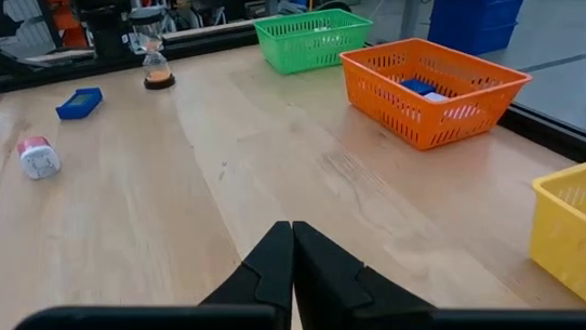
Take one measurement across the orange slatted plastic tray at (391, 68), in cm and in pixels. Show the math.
Physical span: about 15.9 cm
Edge pixels: (344, 68), (498, 120)
Span in pixels = sqrt((498 - 344)^2 + (120 - 68)^2) = 163 px
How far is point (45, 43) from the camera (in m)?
2.448
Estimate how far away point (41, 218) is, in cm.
29.5
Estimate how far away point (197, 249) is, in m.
0.254
